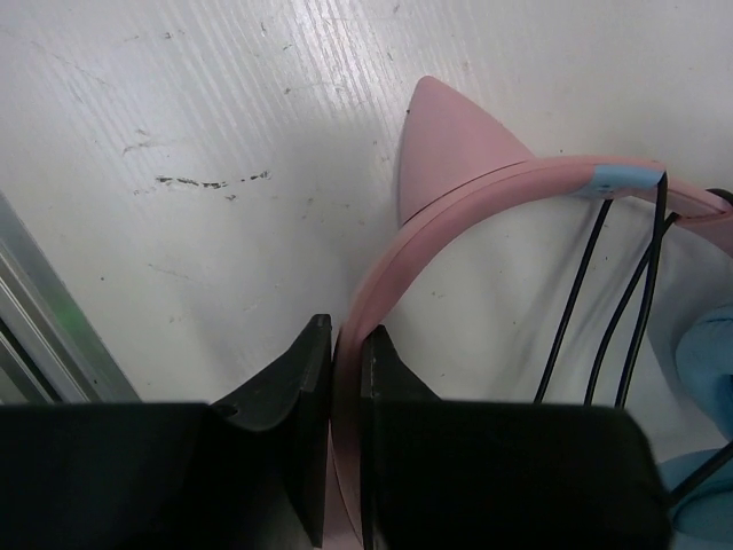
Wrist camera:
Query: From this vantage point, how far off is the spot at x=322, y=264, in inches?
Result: 6.9
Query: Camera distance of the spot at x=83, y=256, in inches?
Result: 6.6
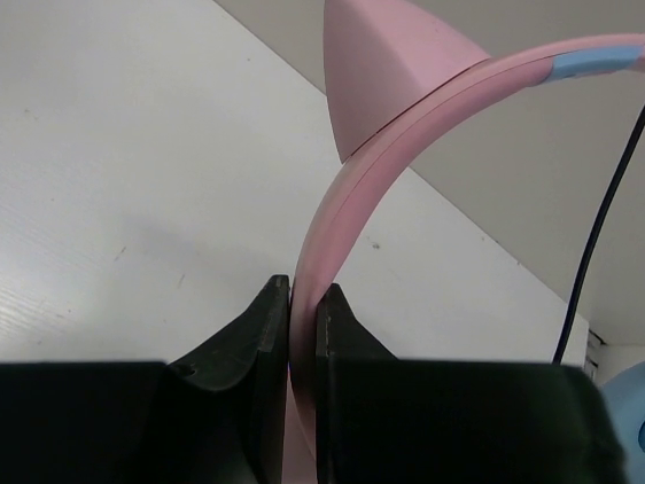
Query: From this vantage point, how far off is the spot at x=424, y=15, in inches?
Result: 4.9
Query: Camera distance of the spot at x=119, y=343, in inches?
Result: 16.7
